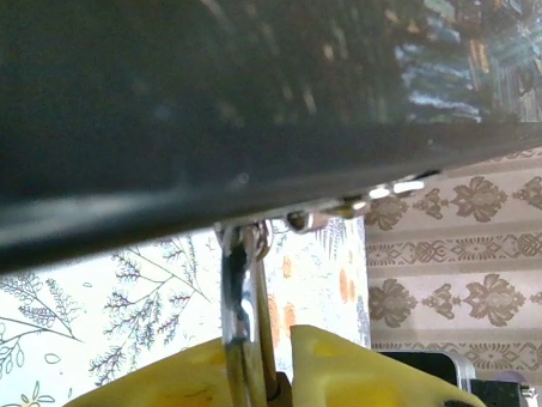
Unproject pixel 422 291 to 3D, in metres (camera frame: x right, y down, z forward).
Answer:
(0.214, 0.123, 0.668)

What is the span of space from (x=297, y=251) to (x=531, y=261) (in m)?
0.405

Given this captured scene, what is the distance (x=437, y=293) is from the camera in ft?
2.166

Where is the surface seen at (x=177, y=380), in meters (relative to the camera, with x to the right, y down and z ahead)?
(-0.014, 0.027, 0.073)

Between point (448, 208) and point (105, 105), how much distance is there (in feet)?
2.314

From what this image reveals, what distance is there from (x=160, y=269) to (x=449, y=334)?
1.766 feet

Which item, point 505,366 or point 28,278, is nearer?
point 28,278

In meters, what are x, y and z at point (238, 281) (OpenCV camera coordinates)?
(-0.004, 0.010, 0.063)

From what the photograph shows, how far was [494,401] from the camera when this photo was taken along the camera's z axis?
0.585 feet

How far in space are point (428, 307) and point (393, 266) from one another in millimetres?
74

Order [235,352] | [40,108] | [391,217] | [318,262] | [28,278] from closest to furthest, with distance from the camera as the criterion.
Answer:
1. [40,108]
2. [235,352]
3. [28,278]
4. [318,262]
5. [391,217]

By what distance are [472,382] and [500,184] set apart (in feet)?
1.819

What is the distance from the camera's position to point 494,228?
655 millimetres

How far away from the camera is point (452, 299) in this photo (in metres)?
0.651

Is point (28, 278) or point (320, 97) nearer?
point (320, 97)

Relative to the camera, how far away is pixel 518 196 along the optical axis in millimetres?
655

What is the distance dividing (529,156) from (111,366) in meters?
0.660

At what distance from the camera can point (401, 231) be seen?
703mm

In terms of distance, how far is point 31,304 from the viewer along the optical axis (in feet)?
0.478

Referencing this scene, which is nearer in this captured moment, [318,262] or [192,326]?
[192,326]

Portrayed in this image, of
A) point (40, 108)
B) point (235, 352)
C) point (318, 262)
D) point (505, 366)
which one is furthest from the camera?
point (505, 366)

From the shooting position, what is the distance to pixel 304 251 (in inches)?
15.94

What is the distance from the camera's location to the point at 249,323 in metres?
0.064
